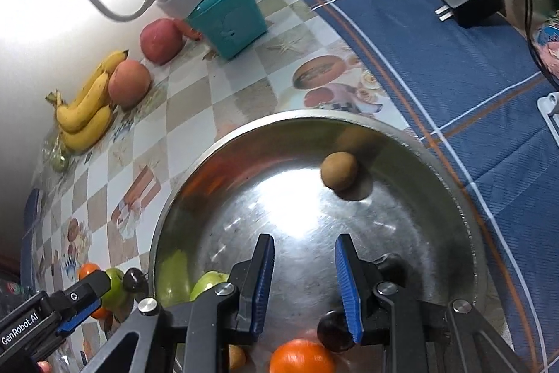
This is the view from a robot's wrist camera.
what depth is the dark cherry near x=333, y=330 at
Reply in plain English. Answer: The range from the camera to the dark cherry near x=333, y=330 is 12.9 cm.
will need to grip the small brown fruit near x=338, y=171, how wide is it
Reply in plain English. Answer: To grasp the small brown fruit near x=338, y=171, the gripper must open about 2.7 cm.
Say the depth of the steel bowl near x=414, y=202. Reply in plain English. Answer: The estimated depth of the steel bowl near x=414, y=202 from the camera is 15.4 cm.
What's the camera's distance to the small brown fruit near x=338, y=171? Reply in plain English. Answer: The z-distance from the camera to the small brown fruit near x=338, y=171 is 16.5 cm.
